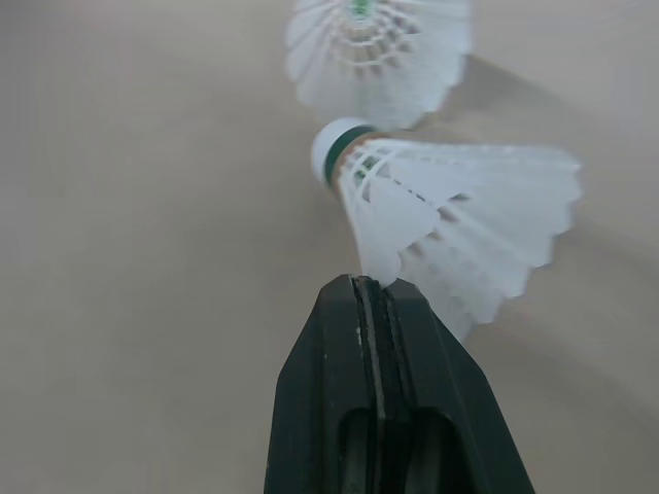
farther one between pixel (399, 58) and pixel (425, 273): pixel (399, 58)
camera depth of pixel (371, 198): 4.4 inches
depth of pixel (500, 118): 5.5 inches
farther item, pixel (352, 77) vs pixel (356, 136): pixel (352, 77)
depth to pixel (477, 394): 2.4 inches
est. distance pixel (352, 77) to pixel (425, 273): 3.2 inches
